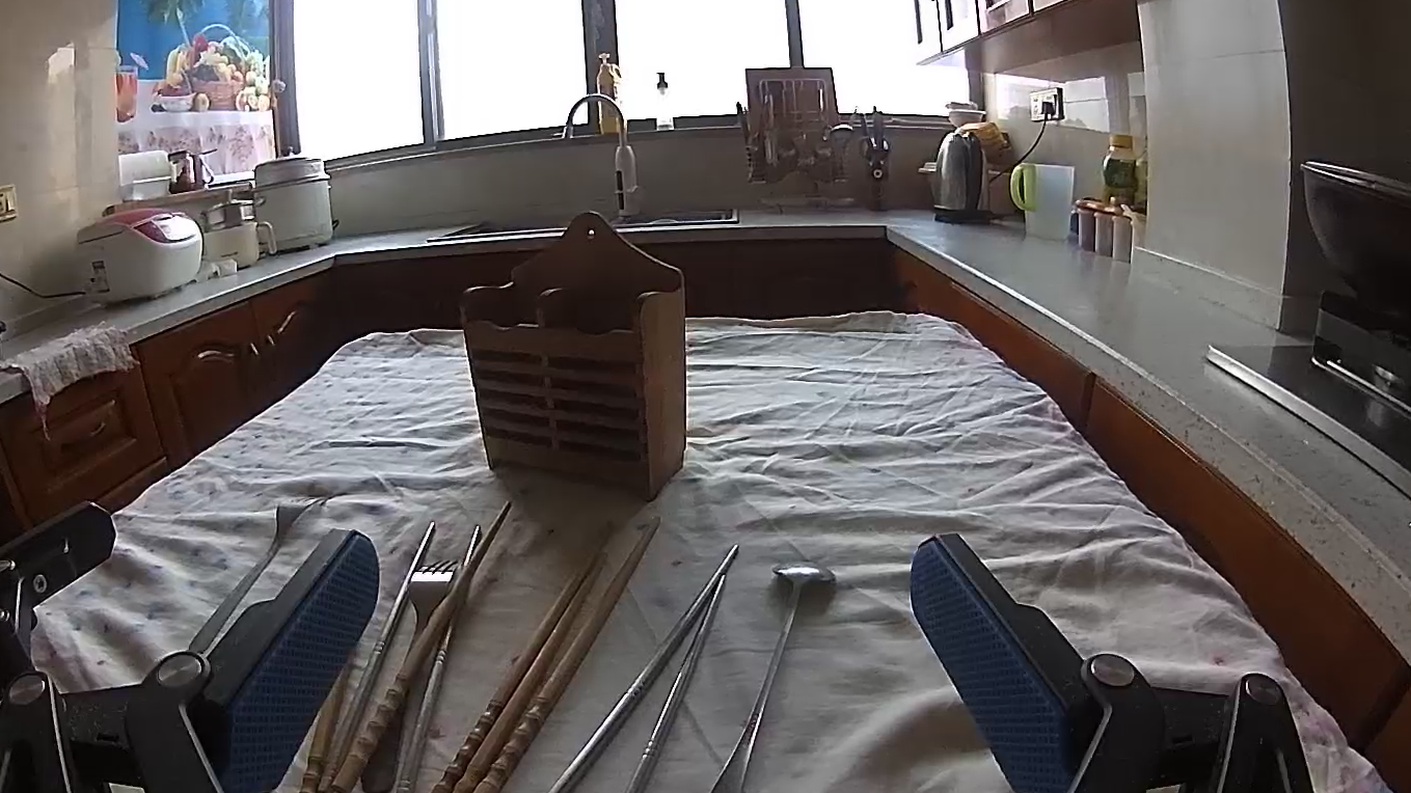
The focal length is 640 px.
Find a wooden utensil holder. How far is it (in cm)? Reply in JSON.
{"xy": [577, 346], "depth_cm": 41.5}
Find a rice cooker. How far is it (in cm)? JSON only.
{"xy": [145, 252], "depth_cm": 113.8}
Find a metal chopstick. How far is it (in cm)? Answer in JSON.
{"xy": [635, 692], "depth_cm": 25.5}
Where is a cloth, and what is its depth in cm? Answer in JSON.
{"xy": [843, 440], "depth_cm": 48.4}
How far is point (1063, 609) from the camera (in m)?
0.261
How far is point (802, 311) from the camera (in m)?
1.453
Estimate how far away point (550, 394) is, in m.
0.436
